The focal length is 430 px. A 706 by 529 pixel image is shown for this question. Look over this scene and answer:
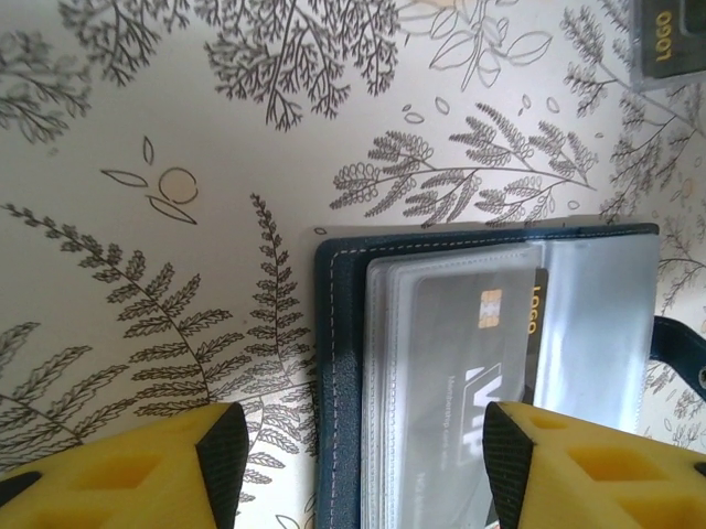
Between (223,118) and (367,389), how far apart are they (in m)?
0.072

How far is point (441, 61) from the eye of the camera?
0.376 ft

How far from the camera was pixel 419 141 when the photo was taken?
0.115 m

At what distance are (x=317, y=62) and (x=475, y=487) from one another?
0.130m

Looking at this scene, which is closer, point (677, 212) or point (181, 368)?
point (181, 368)

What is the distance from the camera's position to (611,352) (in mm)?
170

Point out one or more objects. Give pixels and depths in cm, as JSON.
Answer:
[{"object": "dark card", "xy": [474, 364], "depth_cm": 12.3}, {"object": "LOGO card", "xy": [667, 39], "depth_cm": 15.0}]

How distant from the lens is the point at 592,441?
0.070 meters

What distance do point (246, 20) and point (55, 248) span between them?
0.191ft

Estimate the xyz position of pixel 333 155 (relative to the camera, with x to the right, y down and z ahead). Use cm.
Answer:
(-0.6, -2.6, 10.3)

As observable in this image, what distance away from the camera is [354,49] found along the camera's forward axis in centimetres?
10.1

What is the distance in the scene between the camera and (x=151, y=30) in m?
0.080

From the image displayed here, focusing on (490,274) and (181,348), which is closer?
(181,348)

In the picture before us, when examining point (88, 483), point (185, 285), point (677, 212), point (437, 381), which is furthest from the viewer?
point (677, 212)

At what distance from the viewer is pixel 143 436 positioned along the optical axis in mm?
74

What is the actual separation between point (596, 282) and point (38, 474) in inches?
6.56

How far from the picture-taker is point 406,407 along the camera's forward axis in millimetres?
112

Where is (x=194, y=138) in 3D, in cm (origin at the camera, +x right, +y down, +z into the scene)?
(-3.3, -2.6, 8.7)
